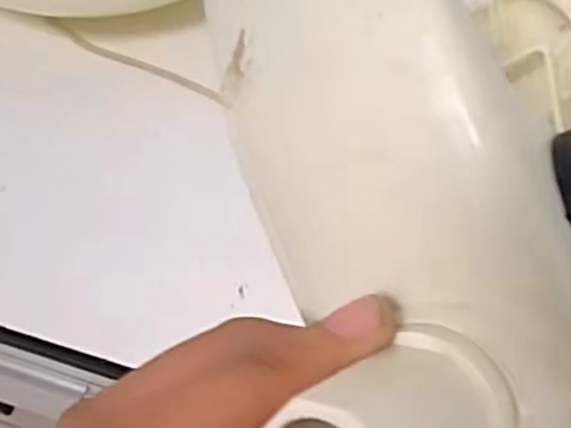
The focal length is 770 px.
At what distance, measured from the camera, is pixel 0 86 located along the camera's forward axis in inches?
19.68

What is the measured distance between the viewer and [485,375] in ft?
0.380

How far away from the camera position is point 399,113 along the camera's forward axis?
0.127 m

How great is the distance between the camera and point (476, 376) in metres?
0.115

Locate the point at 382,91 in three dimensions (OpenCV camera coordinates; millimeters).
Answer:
(17, -20, 127)

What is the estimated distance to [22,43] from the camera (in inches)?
19.69

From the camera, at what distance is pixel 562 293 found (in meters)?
0.121

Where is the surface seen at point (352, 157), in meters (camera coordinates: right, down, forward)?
(0.012, -0.010, 0.132)

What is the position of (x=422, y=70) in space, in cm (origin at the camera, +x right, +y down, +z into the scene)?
(2.3, -2.3, 12.5)

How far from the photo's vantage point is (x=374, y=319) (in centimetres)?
12.1

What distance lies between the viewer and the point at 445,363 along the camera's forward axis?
0.382ft

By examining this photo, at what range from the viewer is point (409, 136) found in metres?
0.127
